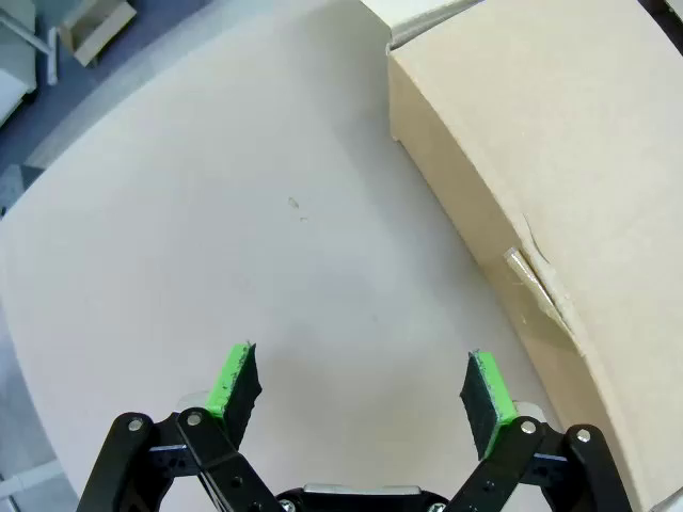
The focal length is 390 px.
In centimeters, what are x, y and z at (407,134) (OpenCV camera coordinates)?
(3.7, -7.2, 20.9)

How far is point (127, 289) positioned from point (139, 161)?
103 mm

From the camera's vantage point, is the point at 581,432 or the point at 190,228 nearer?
the point at 581,432

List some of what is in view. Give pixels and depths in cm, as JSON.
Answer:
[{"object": "box", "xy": [555, 160], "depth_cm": 12.9}]

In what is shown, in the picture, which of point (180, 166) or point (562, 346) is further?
point (180, 166)

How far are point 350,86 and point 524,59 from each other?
0.145m

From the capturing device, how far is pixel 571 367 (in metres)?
0.143

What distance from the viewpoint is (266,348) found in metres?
0.245

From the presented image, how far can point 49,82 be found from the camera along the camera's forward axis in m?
1.339

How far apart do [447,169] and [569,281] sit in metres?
0.077

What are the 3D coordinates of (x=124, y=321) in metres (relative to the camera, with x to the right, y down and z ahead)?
(-0.167, 0.046, 0.264)

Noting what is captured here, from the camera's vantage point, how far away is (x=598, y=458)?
0.077m

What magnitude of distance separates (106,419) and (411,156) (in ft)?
1.016

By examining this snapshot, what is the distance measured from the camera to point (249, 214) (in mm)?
256

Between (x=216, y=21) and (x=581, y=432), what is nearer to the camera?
(x=581, y=432)

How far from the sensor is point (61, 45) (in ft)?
4.531

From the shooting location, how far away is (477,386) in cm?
12.2

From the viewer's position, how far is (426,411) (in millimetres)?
227
